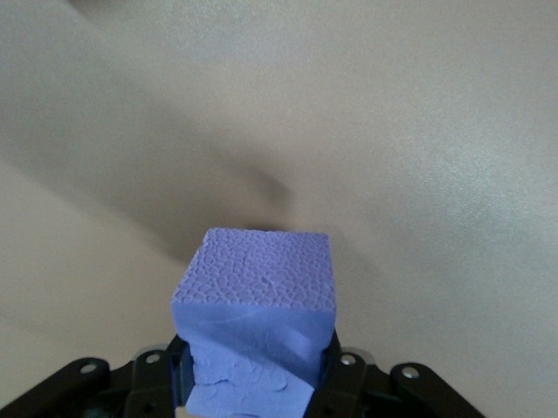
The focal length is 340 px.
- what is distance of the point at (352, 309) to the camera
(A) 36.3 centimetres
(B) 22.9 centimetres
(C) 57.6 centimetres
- B
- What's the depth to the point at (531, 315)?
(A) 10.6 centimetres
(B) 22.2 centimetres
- B
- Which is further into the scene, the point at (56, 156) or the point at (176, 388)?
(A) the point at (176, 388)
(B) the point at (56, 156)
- B
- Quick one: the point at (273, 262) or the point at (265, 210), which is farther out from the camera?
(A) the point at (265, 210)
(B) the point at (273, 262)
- A
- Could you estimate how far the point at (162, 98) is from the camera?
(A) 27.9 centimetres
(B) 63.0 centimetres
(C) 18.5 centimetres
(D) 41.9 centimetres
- C
